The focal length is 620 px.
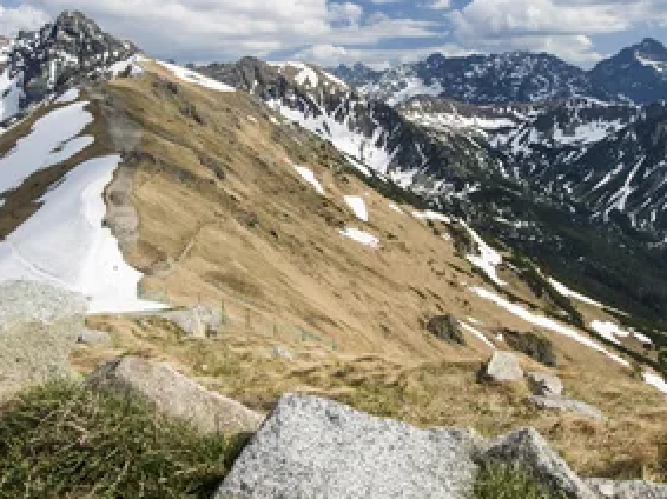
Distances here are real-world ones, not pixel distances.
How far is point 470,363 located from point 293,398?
17.1 metres

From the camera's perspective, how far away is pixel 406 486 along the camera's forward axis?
674cm

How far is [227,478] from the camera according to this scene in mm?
6727

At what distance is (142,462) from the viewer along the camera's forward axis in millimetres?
7036

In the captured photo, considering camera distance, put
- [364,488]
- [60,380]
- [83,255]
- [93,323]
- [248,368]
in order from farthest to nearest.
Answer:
[83,255], [93,323], [248,368], [60,380], [364,488]

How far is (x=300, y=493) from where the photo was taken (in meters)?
6.51

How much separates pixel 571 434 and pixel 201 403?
8.44 m

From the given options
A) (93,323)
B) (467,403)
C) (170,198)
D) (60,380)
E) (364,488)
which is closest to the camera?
(364,488)

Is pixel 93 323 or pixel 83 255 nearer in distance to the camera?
pixel 93 323

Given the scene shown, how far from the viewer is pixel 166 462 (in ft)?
23.3

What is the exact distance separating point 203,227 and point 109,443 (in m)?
69.6

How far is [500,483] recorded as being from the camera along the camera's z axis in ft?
22.0

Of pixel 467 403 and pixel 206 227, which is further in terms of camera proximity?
pixel 206 227

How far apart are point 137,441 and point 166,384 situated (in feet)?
7.28

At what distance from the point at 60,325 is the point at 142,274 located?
4141 centimetres

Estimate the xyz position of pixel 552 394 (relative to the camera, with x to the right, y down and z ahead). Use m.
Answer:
(6.97, 4.56, 19.74)

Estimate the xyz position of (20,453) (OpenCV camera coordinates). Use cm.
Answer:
(-347, 225, 727)

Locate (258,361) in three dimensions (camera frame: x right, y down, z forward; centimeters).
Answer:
(-273, 409, 2345)

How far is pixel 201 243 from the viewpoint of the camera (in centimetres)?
6900

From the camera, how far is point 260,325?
1880 inches

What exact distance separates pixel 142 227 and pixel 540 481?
61388 millimetres

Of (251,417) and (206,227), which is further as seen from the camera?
(206,227)

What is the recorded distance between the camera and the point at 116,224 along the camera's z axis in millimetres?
62302
